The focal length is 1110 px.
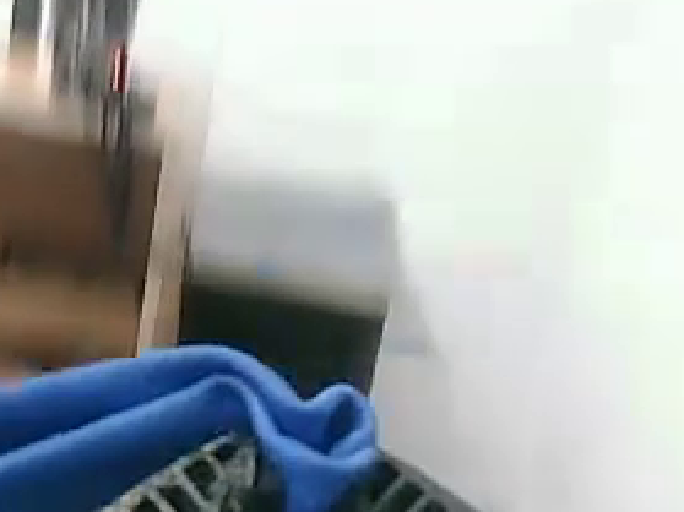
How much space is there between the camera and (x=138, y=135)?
141.0 centimetres

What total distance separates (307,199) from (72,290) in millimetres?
567

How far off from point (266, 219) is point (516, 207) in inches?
16.82

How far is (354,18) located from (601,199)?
1.714 feet

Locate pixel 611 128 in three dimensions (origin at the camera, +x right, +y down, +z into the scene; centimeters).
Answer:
(39.0, -18.4, 160.3)

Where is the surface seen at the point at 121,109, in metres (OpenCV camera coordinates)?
(-0.274, -0.183, 1.391)

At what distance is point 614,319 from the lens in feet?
4.977

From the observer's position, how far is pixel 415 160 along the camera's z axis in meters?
1.858

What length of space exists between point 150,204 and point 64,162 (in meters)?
0.123

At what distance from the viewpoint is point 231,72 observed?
185.3 cm

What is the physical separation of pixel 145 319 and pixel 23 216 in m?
0.216

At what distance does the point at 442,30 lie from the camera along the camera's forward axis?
71.26 inches

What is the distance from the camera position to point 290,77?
185.2 centimetres

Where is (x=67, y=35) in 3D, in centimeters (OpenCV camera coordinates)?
(-33.4, -26.9, 136.7)

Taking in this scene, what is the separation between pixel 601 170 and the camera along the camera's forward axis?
1.606 m

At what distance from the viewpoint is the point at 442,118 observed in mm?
1836

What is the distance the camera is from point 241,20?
1832 millimetres

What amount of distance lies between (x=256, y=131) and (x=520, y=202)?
459 millimetres
